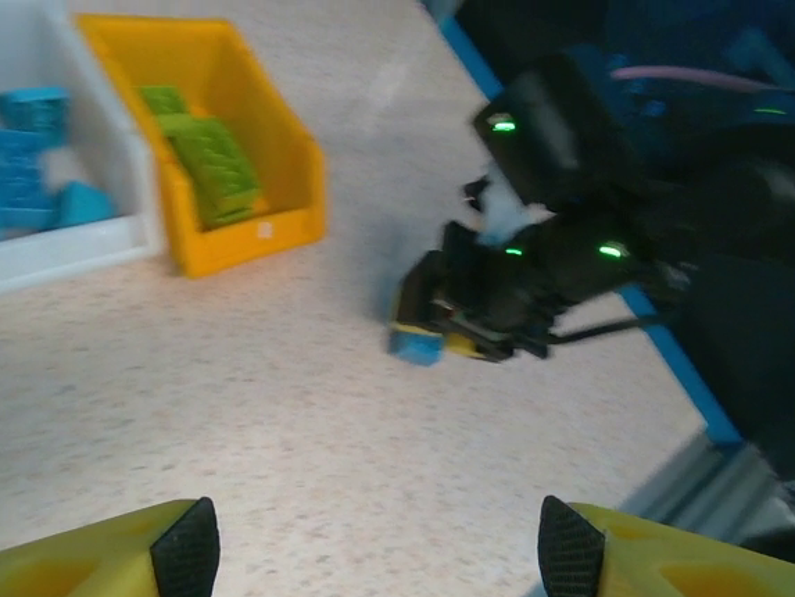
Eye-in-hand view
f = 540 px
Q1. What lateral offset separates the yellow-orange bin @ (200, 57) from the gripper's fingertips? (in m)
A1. 0.143 m to the left

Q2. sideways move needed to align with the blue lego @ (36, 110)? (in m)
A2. 0.222 m to the left

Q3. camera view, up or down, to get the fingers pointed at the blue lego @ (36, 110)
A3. up

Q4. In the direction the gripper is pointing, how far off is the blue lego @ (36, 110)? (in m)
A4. 0.299 m

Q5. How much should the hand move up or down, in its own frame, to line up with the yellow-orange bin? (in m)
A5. 0.073 m up

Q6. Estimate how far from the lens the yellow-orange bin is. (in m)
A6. 0.420 m

